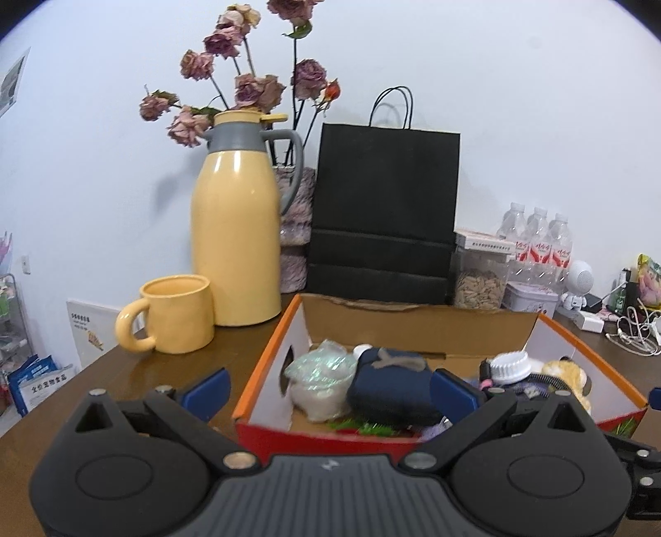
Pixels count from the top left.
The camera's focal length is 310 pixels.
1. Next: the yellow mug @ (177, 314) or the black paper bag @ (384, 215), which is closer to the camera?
the yellow mug
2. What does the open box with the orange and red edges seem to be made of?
Cardboard
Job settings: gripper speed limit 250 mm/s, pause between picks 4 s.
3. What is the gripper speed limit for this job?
250 mm/s
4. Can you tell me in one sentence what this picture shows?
A robot gripper faces an open cardboard box of small items on a brown table, with a yellow mug, a yellow jug, dried-looking flowers and a black bag around it.
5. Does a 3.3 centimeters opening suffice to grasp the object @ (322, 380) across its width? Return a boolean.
false
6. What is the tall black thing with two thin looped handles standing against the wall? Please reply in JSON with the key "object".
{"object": "shopping bag"}
